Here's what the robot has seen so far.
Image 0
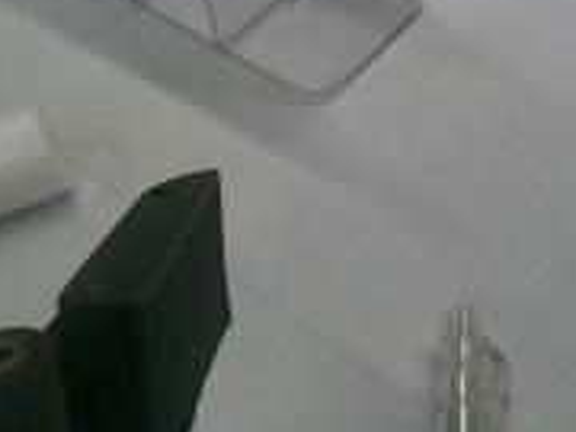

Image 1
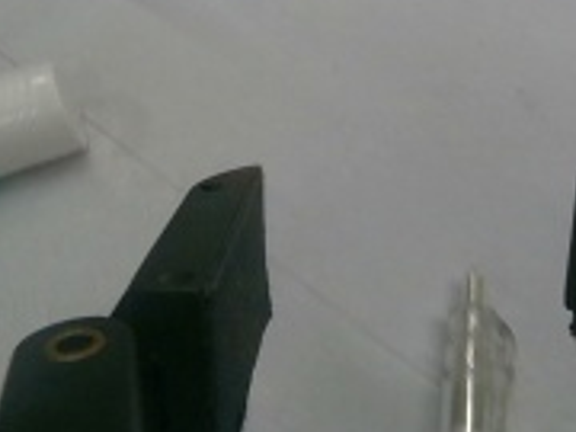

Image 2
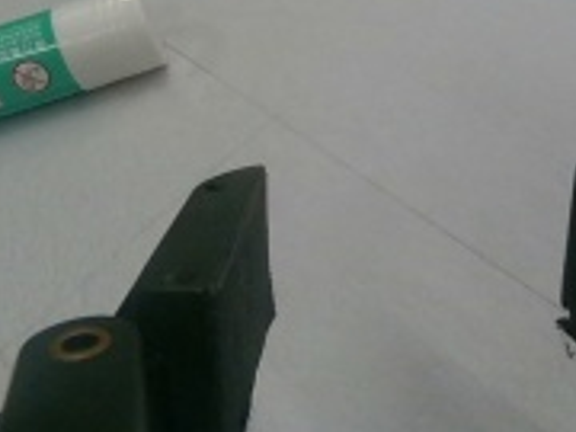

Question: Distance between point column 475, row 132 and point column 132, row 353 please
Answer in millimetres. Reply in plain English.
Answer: Somewhere around 136 millimetres.

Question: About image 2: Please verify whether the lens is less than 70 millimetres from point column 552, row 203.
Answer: No

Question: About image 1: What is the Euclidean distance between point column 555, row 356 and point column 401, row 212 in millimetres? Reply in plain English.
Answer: That's roughly 53 millimetres.

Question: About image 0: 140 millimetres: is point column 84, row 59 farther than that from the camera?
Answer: Yes

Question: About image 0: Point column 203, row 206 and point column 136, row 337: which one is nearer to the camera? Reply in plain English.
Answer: Point column 136, row 337 is the nearer one.

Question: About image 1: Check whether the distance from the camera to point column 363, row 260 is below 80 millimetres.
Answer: No

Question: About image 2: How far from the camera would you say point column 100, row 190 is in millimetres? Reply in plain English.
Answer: It's 197 millimetres away.

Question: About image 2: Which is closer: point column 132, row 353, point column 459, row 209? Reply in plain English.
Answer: Point column 132, row 353 is in front.

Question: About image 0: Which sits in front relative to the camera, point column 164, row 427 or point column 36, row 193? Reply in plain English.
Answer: Point column 164, row 427 sits closer.

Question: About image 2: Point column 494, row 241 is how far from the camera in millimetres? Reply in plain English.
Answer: Its depth is about 164 millimetres.

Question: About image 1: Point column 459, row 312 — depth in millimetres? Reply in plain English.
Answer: Looks like 170 millimetres.

